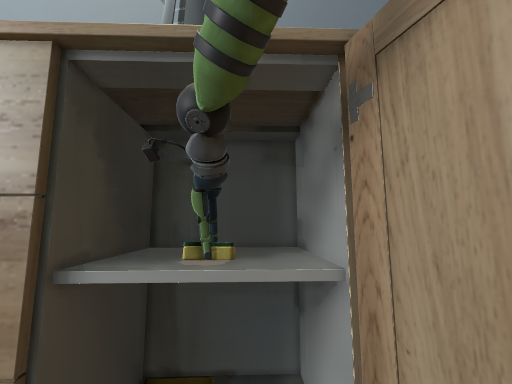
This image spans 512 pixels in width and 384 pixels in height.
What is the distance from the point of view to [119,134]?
1.785 feet

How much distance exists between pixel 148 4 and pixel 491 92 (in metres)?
1.010

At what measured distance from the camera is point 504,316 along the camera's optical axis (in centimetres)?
19.1

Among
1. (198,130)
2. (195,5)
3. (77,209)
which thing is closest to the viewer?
(198,130)

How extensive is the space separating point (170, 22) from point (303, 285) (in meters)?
0.673

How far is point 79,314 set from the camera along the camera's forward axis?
0.416 m

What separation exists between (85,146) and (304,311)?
615 mm

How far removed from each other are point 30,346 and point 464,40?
0.618m

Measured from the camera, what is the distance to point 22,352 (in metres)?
0.322

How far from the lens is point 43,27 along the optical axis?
36.0 cm

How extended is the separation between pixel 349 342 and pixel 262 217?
42.0 centimetres

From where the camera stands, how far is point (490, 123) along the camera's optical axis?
0.205m

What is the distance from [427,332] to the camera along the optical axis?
9.68 inches

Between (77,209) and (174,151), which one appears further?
(174,151)

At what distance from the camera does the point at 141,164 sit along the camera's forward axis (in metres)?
0.657

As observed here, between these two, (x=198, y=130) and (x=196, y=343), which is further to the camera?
(x=196, y=343)

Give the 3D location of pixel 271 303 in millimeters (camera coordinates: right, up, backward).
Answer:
(44, -320, -705)

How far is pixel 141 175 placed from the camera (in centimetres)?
65.7

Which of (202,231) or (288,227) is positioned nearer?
(202,231)

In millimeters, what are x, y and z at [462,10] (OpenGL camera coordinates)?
(192, 168, -228)

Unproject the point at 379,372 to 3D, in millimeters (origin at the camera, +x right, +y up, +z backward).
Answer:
(148, -216, -294)

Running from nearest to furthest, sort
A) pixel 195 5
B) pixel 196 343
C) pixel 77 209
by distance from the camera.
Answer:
pixel 77 209
pixel 195 5
pixel 196 343

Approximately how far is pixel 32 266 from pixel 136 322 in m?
0.374
